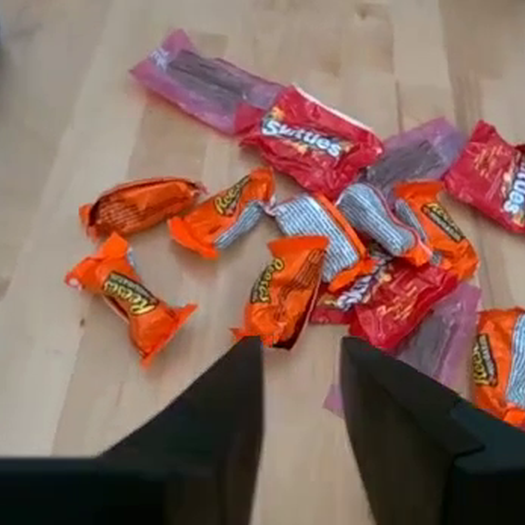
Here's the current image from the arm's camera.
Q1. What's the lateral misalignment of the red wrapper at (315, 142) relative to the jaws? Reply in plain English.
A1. Measured sideways from the fingers, the position of the red wrapper at (315, 142) is 2.4 cm to the right.

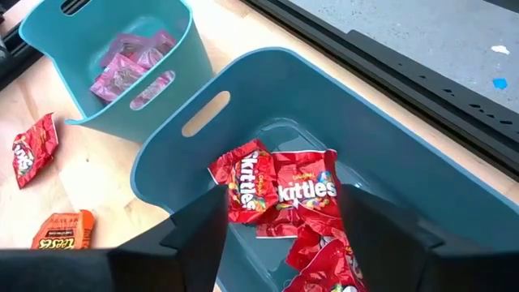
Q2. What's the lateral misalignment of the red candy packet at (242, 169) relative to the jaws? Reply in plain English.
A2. Measured sideways from the fingers, the position of the red candy packet at (242, 169) is 2.6 cm to the left.

